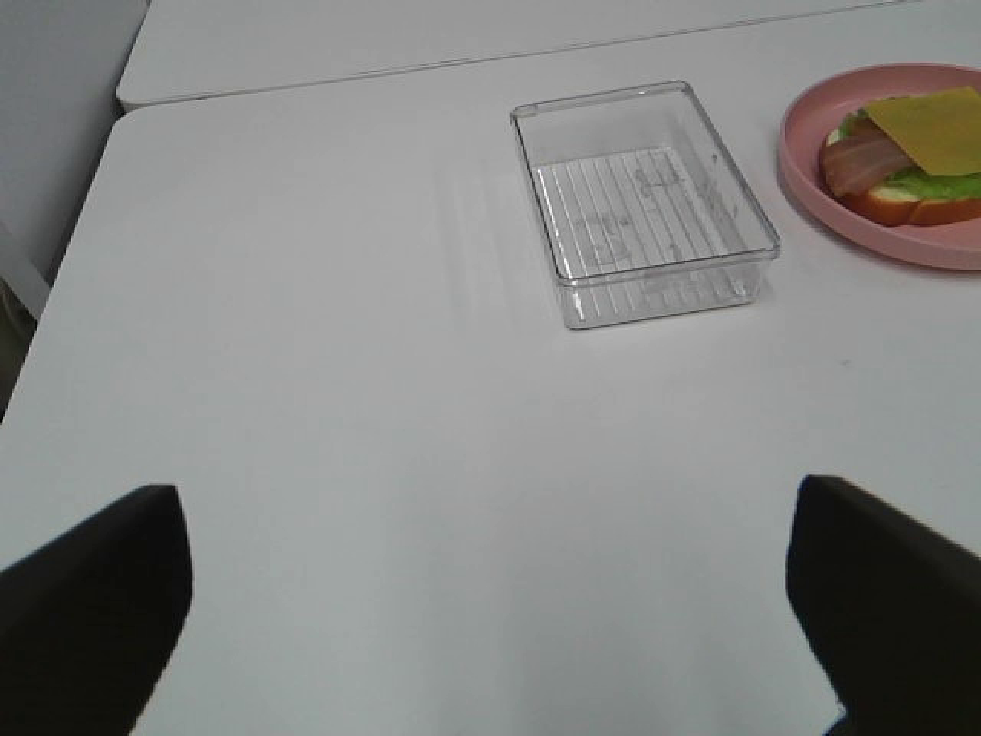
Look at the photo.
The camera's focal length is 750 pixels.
Moving straight along its axis, the tool tip reaches the level of the plate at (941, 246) after 34.7cm.
The plate is positioned to the gripper's right.
